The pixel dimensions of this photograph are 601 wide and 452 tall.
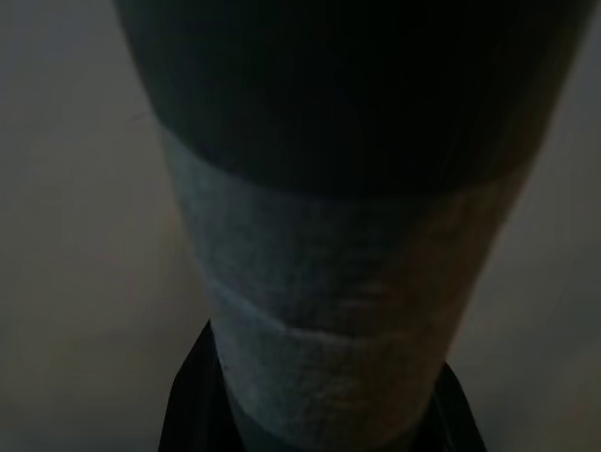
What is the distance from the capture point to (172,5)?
0.049 metres

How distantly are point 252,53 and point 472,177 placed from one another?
0.086ft

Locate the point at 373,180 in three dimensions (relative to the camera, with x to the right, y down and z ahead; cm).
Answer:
(0.7, -0.4, 4.7)

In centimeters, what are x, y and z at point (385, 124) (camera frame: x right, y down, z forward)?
(0.8, -1.0, 4.5)

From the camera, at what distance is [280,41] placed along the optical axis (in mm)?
43

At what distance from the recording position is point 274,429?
0.200ft

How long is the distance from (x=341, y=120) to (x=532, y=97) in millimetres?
25

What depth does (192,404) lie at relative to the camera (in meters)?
0.061

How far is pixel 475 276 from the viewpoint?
0.063 meters

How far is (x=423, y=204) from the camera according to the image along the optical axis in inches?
1.95

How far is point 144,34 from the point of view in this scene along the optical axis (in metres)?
0.055

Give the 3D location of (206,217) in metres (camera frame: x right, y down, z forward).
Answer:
(-0.011, -0.001, 0.057)

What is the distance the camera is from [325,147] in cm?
4.6

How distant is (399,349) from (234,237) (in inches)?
0.91

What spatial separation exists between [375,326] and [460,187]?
0.058ft

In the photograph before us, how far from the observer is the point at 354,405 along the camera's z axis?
0.058m
